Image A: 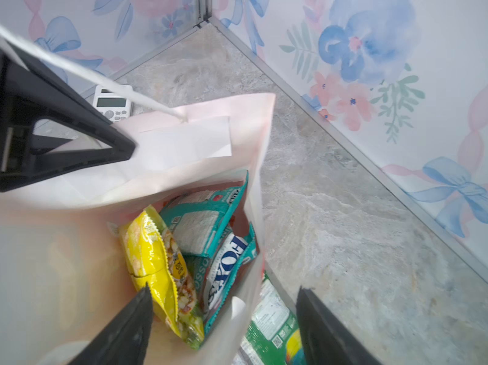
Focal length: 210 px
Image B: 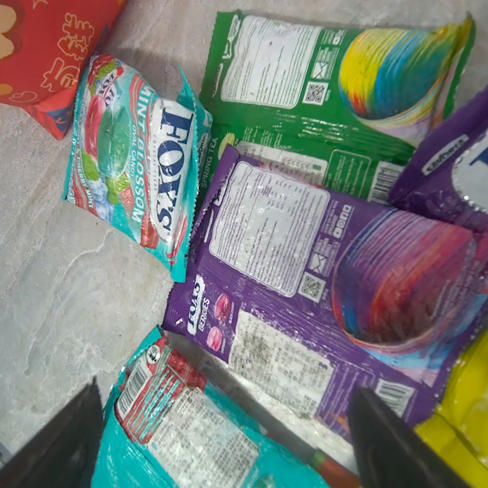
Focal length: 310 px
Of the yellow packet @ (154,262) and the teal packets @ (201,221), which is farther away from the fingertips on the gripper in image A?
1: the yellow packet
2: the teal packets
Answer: 2
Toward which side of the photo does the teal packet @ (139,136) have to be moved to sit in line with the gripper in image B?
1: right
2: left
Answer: 1
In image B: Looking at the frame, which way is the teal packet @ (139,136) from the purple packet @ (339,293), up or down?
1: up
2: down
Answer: 1
